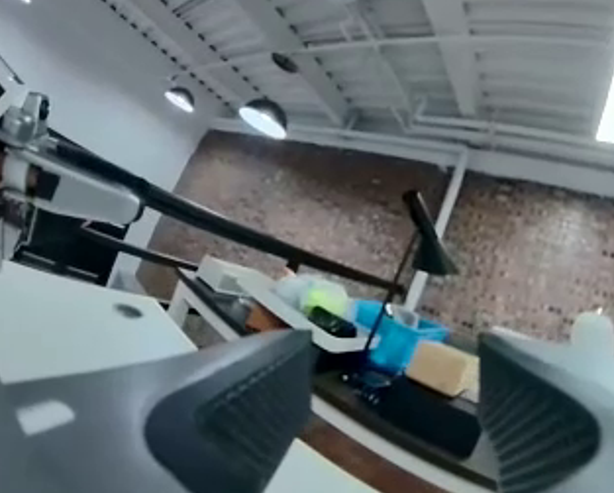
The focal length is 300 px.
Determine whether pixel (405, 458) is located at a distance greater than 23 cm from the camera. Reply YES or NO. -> YES
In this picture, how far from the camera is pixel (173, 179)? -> 613.6 cm
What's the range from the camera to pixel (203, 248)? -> 499.9 cm
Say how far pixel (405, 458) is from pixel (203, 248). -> 488.7 cm
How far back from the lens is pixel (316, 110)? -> 436.0 cm
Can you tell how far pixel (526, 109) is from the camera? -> 206.1 cm
